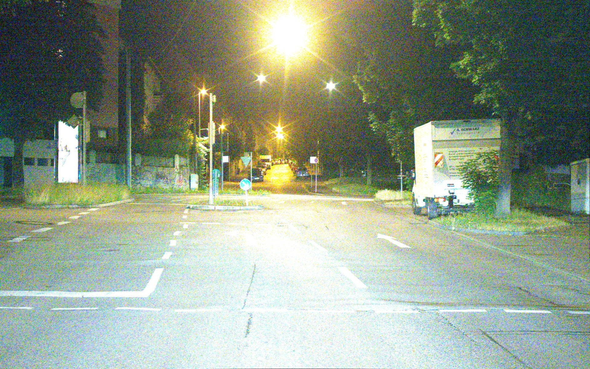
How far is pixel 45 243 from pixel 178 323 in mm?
10899

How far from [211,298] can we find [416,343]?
3849mm

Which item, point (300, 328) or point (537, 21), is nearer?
point (300, 328)

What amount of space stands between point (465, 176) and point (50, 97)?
77.2ft

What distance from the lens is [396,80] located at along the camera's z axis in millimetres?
43808

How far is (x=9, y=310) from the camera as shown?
1142 centimetres

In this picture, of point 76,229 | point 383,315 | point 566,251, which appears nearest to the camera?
point 383,315

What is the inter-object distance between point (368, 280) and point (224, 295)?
2684 mm

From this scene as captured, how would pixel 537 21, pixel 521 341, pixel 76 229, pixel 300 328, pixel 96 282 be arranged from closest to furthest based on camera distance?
pixel 521 341, pixel 300 328, pixel 96 282, pixel 76 229, pixel 537 21

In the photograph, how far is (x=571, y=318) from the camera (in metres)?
11.2

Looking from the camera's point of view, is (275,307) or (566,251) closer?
(275,307)

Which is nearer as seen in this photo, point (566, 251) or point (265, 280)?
point (265, 280)

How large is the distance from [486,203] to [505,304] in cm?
1700

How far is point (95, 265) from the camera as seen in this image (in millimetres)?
16699

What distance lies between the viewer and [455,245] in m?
22.4

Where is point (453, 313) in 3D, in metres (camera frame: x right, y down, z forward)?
(1.74, 1.43, 11.44)

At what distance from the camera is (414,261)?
18201 mm

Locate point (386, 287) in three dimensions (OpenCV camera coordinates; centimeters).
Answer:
(124, 141, 1399)

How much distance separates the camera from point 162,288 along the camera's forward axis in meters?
13.5

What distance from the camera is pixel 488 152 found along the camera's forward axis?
3150 cm

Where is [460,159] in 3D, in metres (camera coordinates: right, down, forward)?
(5.01, -0.65, 31.52)

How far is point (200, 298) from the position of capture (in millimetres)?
12695

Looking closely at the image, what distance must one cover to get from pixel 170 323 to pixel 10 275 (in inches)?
205
